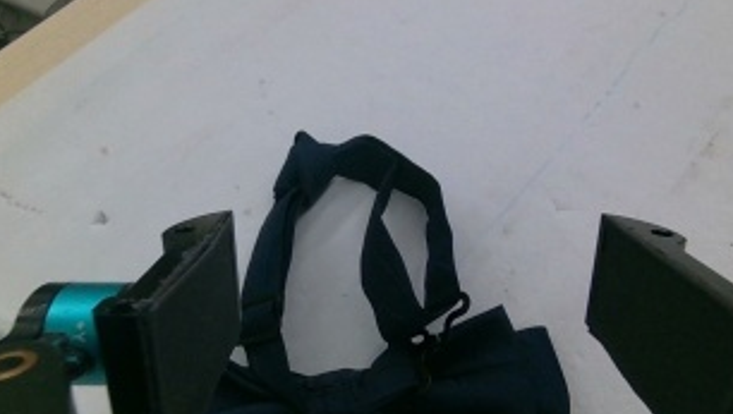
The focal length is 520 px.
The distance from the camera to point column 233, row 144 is 20 centimeters.
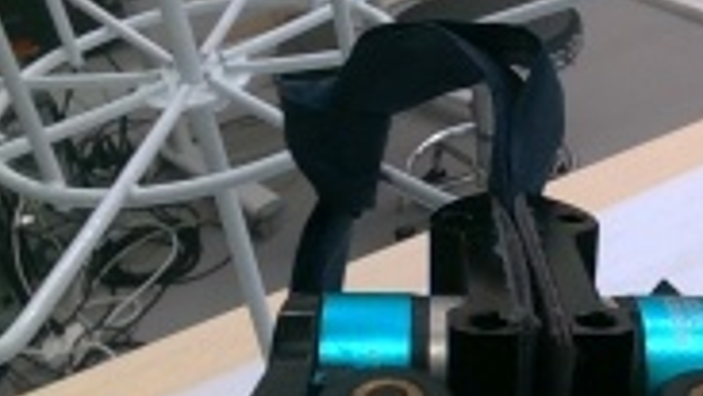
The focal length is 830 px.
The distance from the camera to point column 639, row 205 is 48 centimeters.
